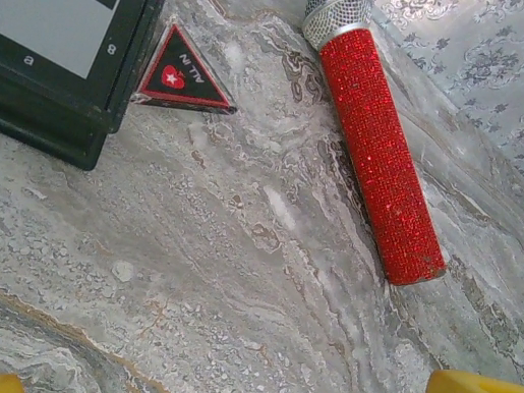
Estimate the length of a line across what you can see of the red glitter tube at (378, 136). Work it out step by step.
Actual span ≈ 3.9 cm
Endpoints: (347, 146), (402, 130)
Span in pixels = √((402 - 347)² + (146 - 130)²) = 57 px
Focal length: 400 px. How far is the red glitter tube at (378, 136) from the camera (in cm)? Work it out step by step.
Distance = focal length × actual span / span in pixels = 400 × 3.9 / 57 = 27.4 cm
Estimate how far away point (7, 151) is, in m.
0.180
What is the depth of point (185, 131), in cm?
23.6
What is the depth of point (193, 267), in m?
0.216
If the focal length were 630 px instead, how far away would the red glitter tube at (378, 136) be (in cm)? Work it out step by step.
Distance = focal length × actual span / span in pixels = 630 × 3.9 / 57 = 43.1 cm
